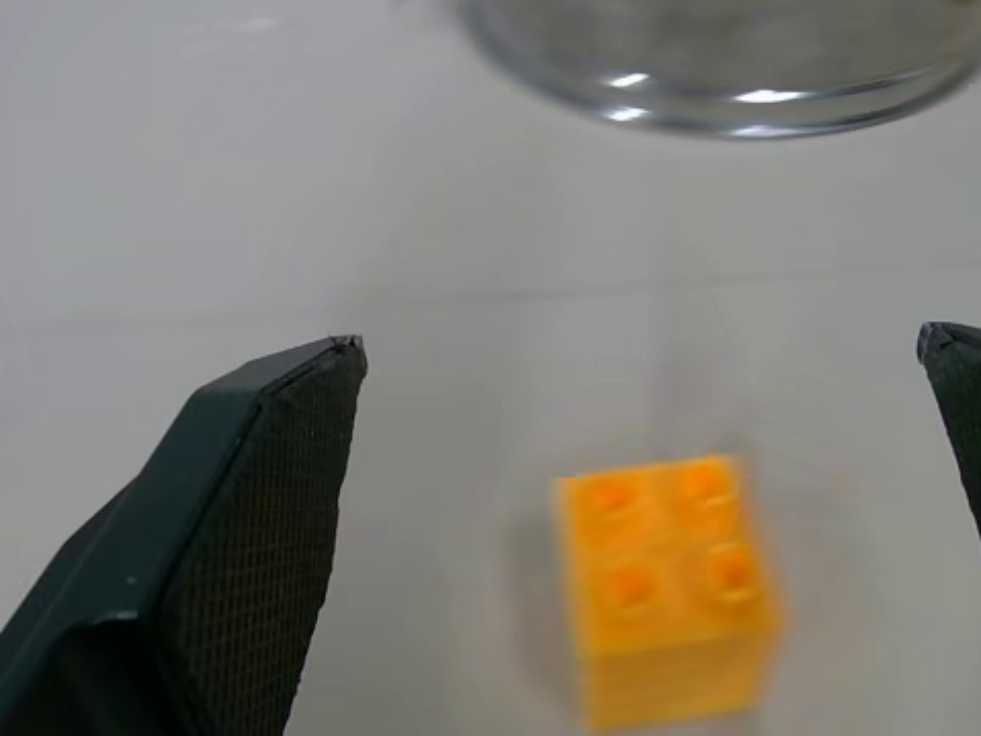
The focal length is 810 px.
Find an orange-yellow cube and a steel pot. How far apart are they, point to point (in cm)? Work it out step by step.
Orange-yellow cube: pixel (662, 587), depth ≈ 13.1 cm
Steel pot: pixel (740, 17), depth ≈ 25.2 cm
Difference in the image plane ≈ 14.2 cm
Depth difference = 25.2 - 13.1 = 12.1 cm
Straight-line distance = √(difference in the image plane² + depth difference²) = √(14.2² + 12.1²) = 18.7 cm
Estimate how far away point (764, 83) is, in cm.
26.8
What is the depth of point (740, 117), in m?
0.274
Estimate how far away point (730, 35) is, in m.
0.257
